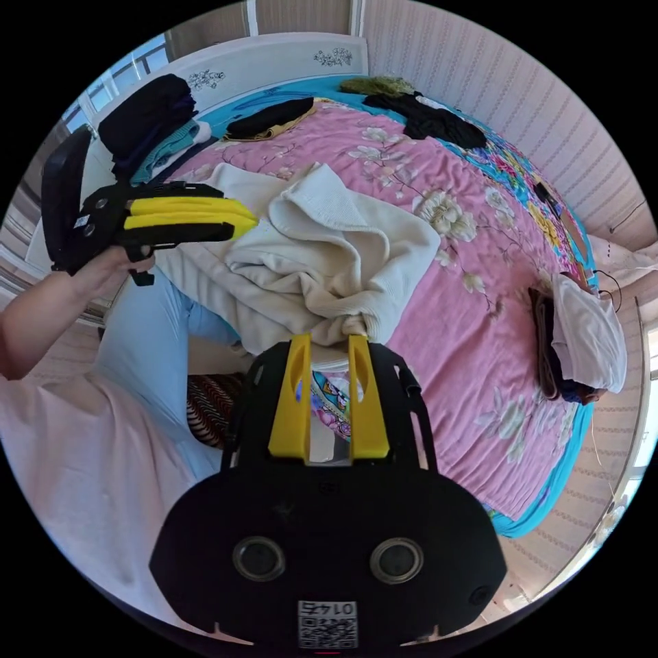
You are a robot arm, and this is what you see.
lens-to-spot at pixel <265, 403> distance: 0.074 meters
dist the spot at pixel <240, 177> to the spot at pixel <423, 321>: 0.428 meters
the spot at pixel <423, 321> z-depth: 0.256 meters
